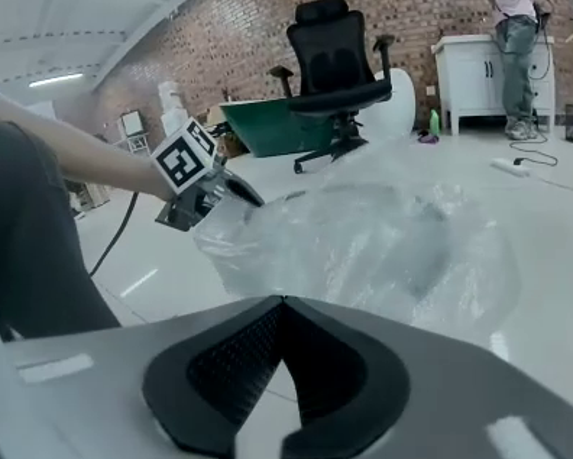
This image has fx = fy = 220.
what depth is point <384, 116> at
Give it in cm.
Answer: Approx. 147.1 cm
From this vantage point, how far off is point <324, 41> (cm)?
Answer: Approx. 107.8 cm
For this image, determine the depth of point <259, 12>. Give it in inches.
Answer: Approx. 70.5 in
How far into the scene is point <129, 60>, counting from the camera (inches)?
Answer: Approx. 114.0 in
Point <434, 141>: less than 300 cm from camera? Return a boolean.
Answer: True
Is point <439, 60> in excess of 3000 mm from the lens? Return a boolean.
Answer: False
